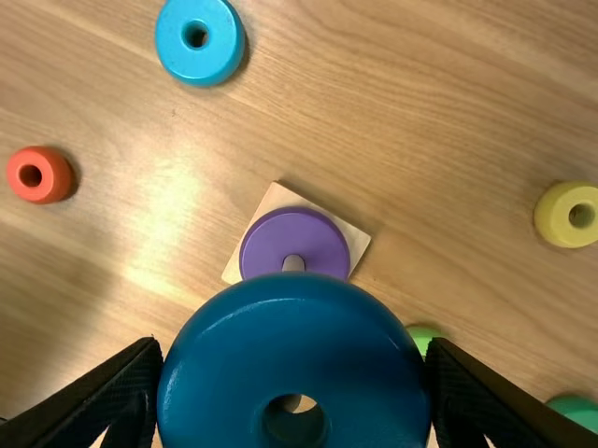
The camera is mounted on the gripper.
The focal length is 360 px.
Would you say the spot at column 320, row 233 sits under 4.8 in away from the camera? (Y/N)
N.
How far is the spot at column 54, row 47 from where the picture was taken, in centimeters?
26.8 cm.
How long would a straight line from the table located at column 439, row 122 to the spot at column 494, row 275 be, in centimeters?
12.8 cm.
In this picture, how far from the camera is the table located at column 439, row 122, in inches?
10.5 in.
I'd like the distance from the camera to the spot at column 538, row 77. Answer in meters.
0.258 m.
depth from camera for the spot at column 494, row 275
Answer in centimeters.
28.4 cm.
